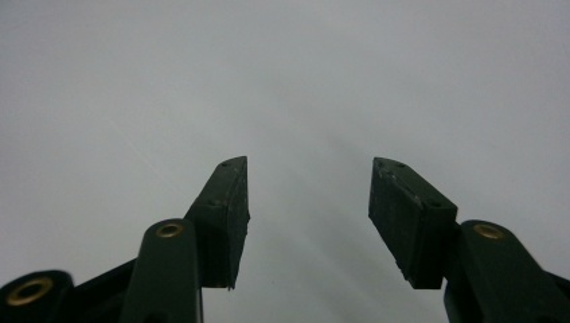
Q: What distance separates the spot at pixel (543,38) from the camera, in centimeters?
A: 20.8
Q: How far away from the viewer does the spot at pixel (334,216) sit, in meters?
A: 0.169
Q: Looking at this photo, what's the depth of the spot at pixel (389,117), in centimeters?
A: 19.1
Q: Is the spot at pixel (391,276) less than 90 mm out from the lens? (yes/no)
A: no
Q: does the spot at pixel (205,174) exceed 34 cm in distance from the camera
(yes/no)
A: no
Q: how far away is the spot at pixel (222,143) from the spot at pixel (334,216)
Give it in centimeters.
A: 8.5
